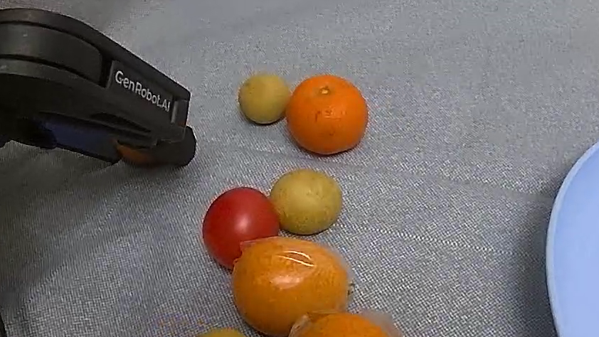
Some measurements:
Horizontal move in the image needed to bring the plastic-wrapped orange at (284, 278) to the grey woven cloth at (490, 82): right.
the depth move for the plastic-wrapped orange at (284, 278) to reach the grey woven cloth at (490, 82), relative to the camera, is farther
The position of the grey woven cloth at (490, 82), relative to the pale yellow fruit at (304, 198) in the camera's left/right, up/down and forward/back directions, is 9 cm right, 7 cm up and 6 cm forward.
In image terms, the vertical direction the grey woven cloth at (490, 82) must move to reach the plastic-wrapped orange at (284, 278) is down.
